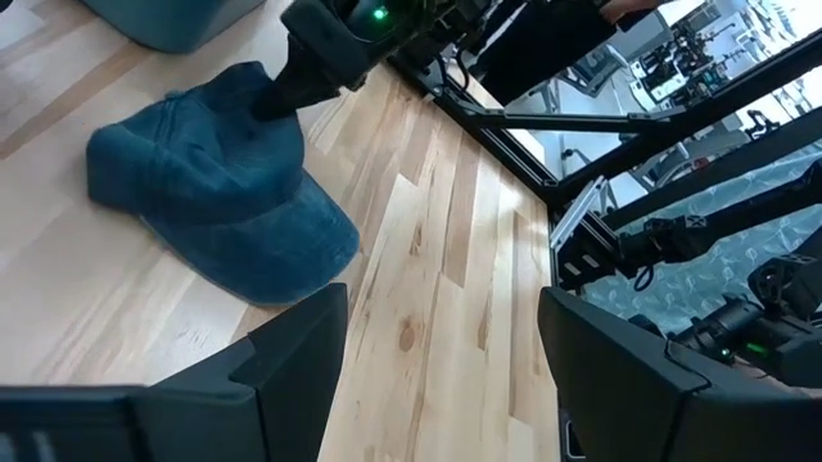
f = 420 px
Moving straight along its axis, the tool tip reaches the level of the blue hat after 19.7 cm.
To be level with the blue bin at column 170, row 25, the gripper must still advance 28.8 cm.
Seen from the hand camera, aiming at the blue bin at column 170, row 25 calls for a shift up.
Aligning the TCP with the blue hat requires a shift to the left.
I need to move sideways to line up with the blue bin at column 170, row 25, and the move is 21.7 cm left.
